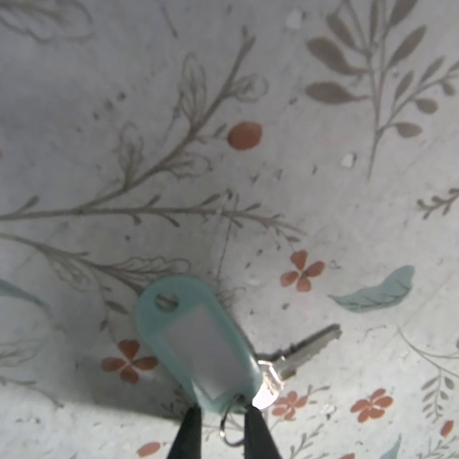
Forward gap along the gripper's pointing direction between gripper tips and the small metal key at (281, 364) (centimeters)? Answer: 1
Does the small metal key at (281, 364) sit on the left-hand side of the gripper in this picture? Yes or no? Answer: No.
